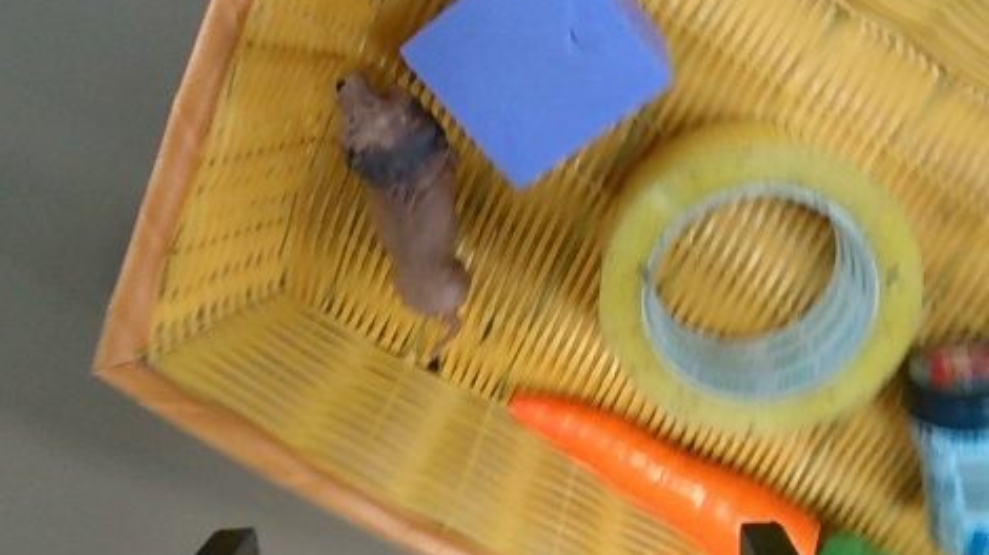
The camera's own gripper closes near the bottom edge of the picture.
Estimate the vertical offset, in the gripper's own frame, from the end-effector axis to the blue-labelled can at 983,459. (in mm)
37 millimeters down.
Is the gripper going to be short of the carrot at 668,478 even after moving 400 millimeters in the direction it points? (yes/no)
No.
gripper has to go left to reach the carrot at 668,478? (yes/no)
No.
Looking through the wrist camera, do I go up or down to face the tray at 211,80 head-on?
Up.
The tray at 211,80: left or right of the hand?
Left.
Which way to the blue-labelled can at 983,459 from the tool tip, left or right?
Right.
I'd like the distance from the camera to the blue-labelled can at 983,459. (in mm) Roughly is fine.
300 millimeters.
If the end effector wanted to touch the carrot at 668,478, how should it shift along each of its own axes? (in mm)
60 millimeters right, 60 millimeters down and 172 millimeters forward.
